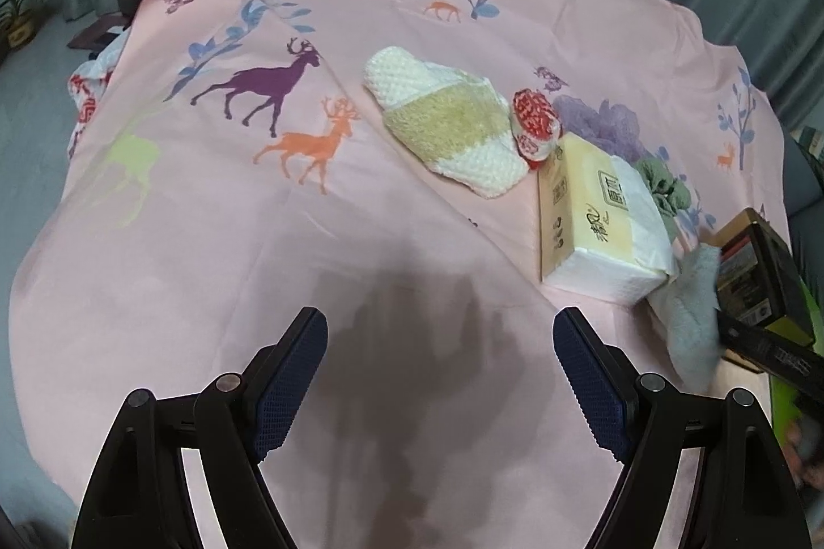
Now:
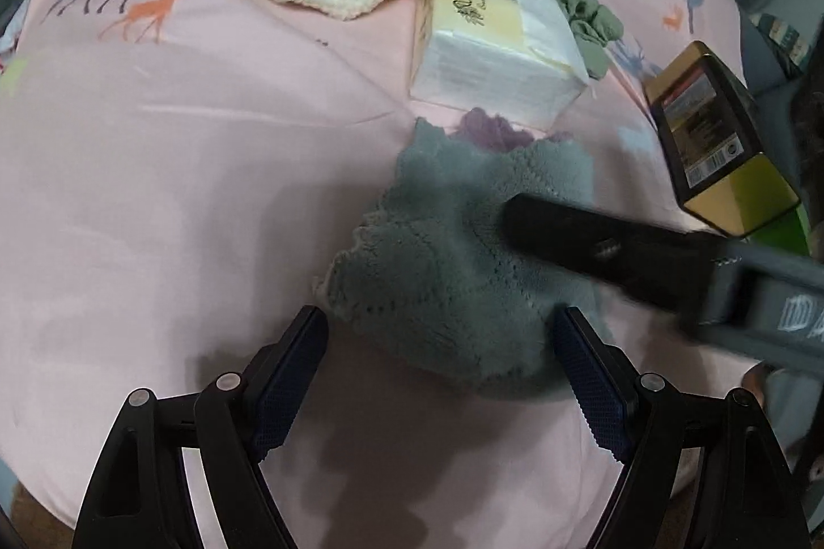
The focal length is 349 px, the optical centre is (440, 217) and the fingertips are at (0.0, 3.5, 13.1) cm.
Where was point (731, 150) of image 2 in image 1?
[762, 313]
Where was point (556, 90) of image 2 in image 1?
[646, 284]
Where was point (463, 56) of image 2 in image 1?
[589, 265]
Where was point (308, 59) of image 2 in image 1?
[466, 242]
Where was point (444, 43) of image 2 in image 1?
[579, 256]
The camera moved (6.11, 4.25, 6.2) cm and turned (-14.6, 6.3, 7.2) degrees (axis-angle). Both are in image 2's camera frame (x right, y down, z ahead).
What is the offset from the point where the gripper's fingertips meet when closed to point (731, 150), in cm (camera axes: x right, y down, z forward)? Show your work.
Match in image 1: (762, 313)
Lens distortion: too large to triangulate
Depth by eye ≈ 18.9 cm
Right of the camera ≈ 21.6 cm
Down from the camera ≈ -4.9 cm
From the fingertips = (right, down, depth) - fingertips = (21.6, -4.9, 18.9) - (0.0, 3.5, 13.1) = (21.6, -8.4, 5.8) cm
Is that point where the fingertips would close? no
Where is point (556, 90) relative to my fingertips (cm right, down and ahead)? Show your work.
Match in image 1: (646, 284)
Lens distortion: too large to triangulate
Depth by eye ≈ 17.3 cm
Right of the camera ≈ 6.3 cm
Down from the camera ≈ -6.8 cm
From the fingertips = (right, down, depth) - fingertips = (6.3, -6.8, 17.3) - (0.0, 3.5, 13.1) = (6.3, -10.3, 4.2) cm
Is that point where the fingertips would close? no
